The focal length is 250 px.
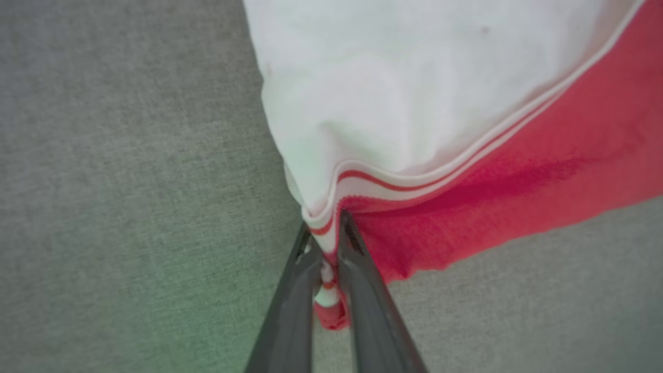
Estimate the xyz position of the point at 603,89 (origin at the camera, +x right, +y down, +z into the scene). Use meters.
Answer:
(0.109, -0.036, 0.095)

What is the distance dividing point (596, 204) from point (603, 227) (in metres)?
0.022

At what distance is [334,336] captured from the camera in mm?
99

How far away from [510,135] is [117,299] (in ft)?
0.496

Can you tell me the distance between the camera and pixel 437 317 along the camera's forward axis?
0.342 feet

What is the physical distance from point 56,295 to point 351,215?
0.343 feet

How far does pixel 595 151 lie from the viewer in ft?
0.323

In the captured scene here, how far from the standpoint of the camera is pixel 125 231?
0.082 meters

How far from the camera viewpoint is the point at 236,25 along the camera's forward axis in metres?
0.084

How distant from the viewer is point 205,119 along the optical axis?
8.3cm

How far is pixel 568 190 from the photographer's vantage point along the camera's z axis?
0.096 m

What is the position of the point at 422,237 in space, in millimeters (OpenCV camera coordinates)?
(33, 21, 91)

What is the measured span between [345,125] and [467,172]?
4.8 cm

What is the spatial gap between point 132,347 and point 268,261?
0.057 metres

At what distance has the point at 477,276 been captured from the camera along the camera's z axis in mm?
104

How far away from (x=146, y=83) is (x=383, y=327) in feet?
0.329

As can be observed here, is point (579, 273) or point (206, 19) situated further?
point (579, 273)

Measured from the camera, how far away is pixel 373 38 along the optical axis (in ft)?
0.273

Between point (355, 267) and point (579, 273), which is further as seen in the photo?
point (579, 273)

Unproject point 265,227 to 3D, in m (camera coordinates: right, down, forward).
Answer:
(-0.023, 0.017, 0.088)
